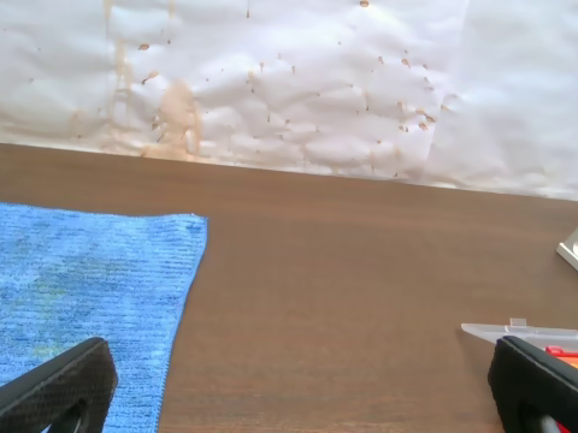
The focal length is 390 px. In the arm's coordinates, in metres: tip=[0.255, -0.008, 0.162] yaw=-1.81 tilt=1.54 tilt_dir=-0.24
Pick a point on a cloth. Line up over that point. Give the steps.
Cloth: pixel (36, 301)
Going straight down, the gripper lands: below the image
Gap right in the image ~ -0.200 m
Gap up in the image ~ 0.163 m
Image right, in the arm's axes = (cos(yaw), sin(yaw)) = (cos(-1.81), sin(-1.81)) = (-0.237, -0.972)
Image up, in the arm's axes = (-sin(yaw), cos(yaw)) = (0.972, -0.237)
Move = gap right * image right + gap up * image up = -0.200 * (-0.237, -0.972) + 0.163 * (0.972, -0.237) = (0.206, 0.156) m
New position = tip + move = (0.255, -0.008) + (0.206, 0.156) = (0.461, 0.148) m
Distance to move = sqrt(0.206**2 + 0.156**2) = 0.258 m
Lined up to begin with (within 0.02 m)? 0.258 >= 0.02, so no
